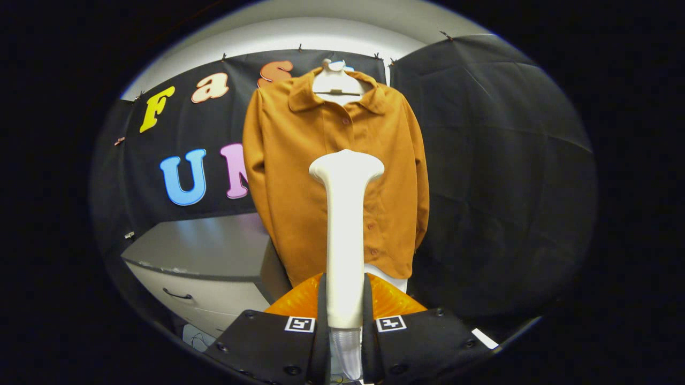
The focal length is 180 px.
Input: What's the z-distance of the white garment steamer at [345, 224] from the camera (m)?
Output: Around 0.138 m
Input: Find the distance between the surface at [438, 270] and the camera. (in m)
Output: Around 0.769 m
Input: the camera and the surface at [457, 271] less than 1 m apart? Yes or no?
Output: Yes
